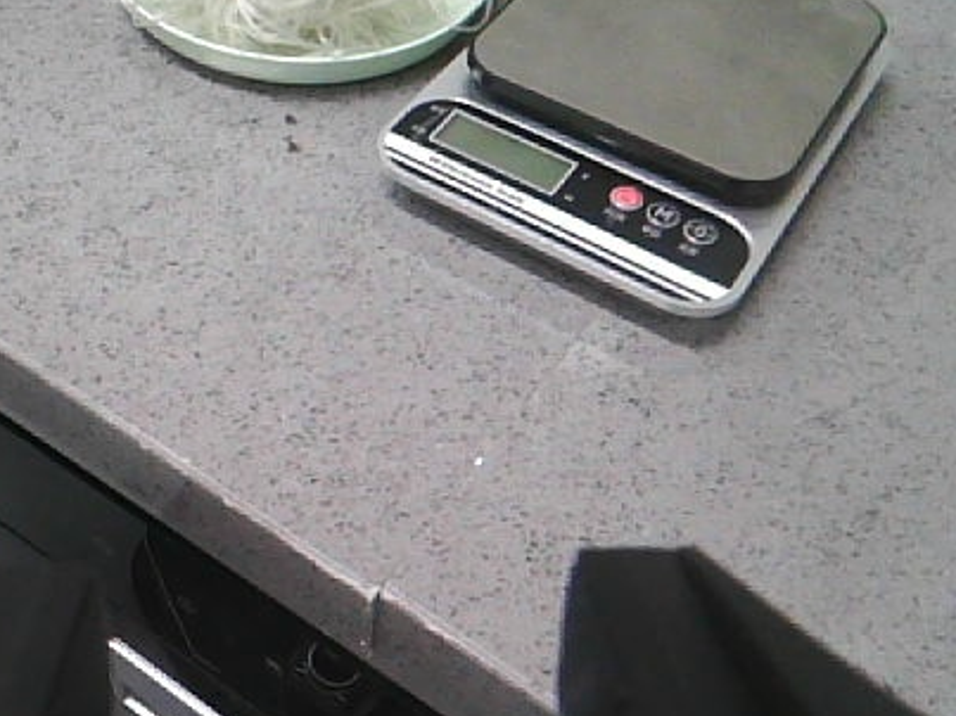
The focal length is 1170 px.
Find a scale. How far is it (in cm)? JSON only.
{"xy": [639, 124], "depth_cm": 44.3}
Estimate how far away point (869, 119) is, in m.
0.51
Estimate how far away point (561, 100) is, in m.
0.45
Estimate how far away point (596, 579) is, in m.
0.10
